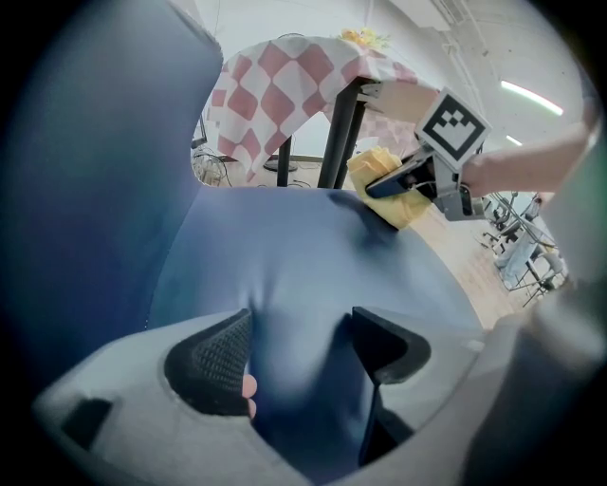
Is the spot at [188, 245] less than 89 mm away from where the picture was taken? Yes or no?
no
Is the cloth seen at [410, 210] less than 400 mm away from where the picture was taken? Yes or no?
yes
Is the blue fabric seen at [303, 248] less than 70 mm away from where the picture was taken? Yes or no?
no
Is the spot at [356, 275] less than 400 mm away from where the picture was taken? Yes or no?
yes
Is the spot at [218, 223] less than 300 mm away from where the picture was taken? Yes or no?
yes
